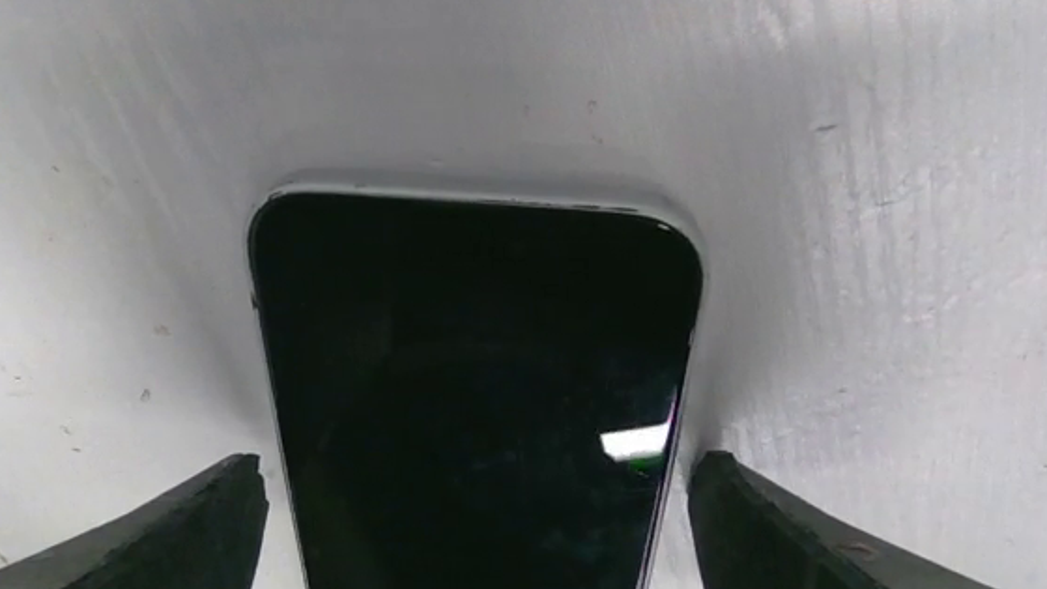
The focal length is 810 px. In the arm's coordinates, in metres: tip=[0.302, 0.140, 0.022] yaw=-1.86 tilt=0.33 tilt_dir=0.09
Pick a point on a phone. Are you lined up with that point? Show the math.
Phone: at (477, 459)
Going straight down, the gripper lands at: (481, 466)
Offset right in the picture ≈ -0.001 m
Offset up in the picture ≈ 0.003 m
Picture right, in the arm's axes = (cos(yaw), sin(yaw)) = (cos(-1.86), sin(-1.86)) = (-0.285, -0.958)
Picture up, in the arm's axes = (-sin(yaw), cos(yaw)) = (0.958, -0.285)
Move = offset right * picture right + offset up * picture up = -0.001 * (-0.285, -0.958) + 0.003 * (0.958, -0.285) = (0.003, 0.000) m
Target = tip + move = (0.302, 0.140) + (0.003, 0.000) = (0.305, 0.140) m
Distance to move = sqrt(0.003^2 + 0.000^2) = 0.003 m
Lined up (within 0.02 m)? 0.003 < 0.02, so yes
